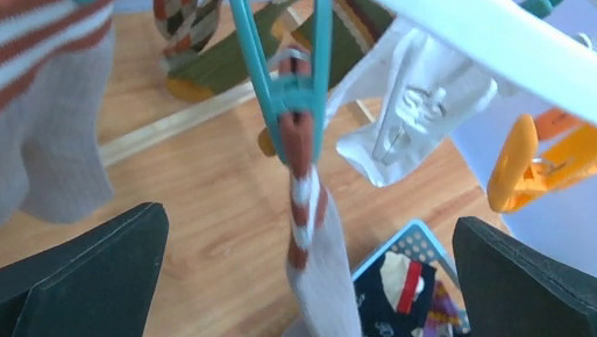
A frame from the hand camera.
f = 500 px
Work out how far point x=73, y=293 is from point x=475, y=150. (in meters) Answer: 0.98
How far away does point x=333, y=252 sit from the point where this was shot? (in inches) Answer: 8
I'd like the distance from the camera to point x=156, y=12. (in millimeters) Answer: 557
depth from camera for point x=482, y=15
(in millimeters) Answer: 139
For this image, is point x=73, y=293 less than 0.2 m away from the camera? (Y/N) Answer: Y
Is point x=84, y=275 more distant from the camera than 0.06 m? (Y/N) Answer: Y
